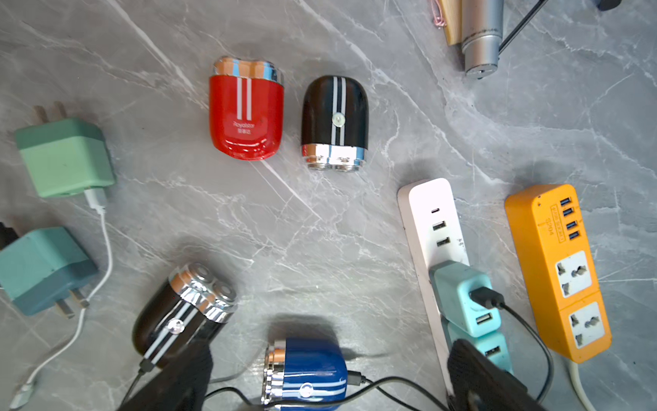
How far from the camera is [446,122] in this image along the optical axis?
249 millimetres

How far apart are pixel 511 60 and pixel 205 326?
36.2 centimetres

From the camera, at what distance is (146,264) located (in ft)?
0.708

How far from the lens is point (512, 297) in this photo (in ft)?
0.862

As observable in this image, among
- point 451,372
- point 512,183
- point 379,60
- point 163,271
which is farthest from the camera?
point 512,183

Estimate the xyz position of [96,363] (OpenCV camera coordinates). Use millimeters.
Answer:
(-191, 122, 212)

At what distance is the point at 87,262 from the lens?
20.3 centimetres

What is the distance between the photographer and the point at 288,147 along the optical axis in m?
0.229

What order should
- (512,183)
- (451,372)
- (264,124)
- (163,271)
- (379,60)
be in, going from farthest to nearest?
(512,183)
(379,60)
(163,271)
(264,124)
(451,372)

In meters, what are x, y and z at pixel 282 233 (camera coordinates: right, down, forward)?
(-0.042, 0.024, 0.230)

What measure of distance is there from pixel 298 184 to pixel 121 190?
14.3cm

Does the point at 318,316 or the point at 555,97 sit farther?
the point at 555,97

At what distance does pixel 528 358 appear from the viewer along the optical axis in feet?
0.878

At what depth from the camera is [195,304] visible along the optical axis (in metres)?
0.189

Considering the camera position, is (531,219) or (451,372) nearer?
(451,372)

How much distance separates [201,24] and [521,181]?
0.330 metres

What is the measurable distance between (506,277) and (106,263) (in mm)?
370

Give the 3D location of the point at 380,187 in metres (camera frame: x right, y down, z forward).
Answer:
(0.049, -0.016, 0.241)

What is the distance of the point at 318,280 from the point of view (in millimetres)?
235

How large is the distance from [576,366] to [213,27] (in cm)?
47.0

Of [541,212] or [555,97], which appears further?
[555,97]

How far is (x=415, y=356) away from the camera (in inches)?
9.84

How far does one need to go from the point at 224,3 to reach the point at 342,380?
312mm
